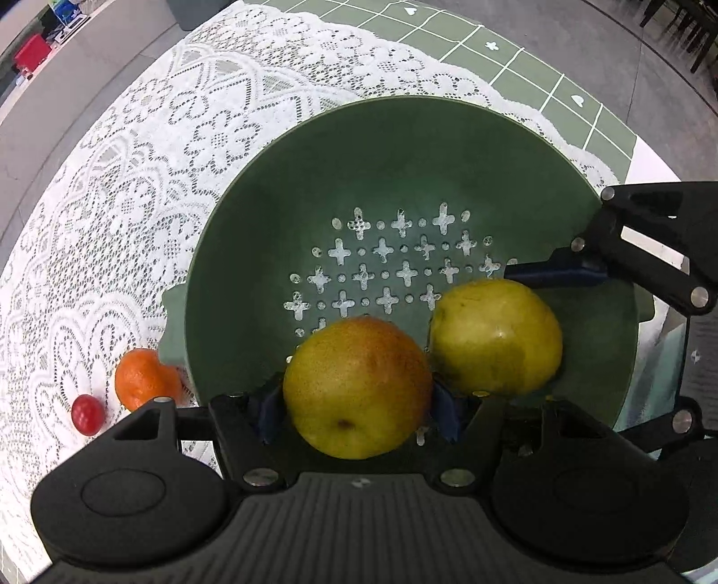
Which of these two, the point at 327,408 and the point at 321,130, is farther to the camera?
the point at 321,130

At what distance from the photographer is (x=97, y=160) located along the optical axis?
244 mm

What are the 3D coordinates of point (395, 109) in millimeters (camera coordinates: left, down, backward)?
(-17, -91, -141)

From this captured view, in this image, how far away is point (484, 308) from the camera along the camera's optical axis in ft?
0.458

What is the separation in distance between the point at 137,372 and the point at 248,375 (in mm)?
79

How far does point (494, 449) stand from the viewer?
0.070m

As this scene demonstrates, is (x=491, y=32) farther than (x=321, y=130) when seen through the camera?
Yes

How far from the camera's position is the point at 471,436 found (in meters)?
0.077

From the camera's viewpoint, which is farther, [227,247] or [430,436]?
[430,436]

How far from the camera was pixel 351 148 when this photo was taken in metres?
0.156

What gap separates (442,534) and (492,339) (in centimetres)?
10.3

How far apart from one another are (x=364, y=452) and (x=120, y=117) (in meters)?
0.391

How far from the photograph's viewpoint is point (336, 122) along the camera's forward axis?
0.141 m

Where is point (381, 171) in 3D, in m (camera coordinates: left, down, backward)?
(-0.012, -0.072, -0.178)

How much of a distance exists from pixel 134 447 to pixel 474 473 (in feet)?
0.253

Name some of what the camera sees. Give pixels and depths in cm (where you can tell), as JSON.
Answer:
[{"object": "small red fruit", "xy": [88, 413], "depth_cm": 17.7}, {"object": "red-blushed yellow pear", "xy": [357, 387], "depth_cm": 10.8}, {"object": "lace cloth", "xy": [135, 202]}, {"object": "green colander bowl", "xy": [404, 148], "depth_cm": 16.4}, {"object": "orange mandarin", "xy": [146, 378], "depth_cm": 16.3}]

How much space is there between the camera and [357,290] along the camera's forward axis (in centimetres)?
20.3

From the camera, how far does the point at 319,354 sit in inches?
4.59
